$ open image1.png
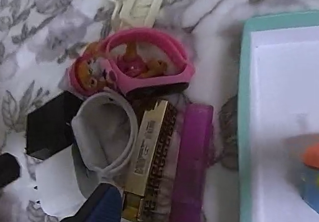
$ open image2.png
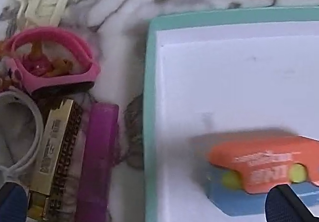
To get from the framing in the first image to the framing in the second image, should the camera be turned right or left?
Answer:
right
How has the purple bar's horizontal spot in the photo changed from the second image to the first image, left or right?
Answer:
right
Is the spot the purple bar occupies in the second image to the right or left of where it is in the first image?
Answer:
left
